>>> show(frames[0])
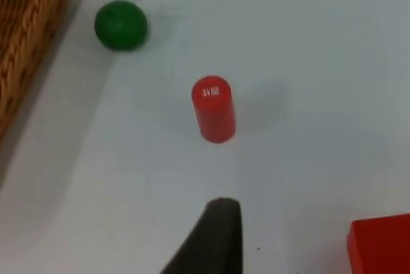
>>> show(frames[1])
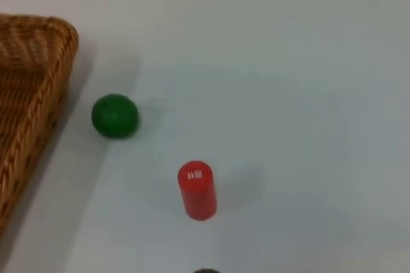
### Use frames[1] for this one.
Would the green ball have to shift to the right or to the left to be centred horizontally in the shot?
right

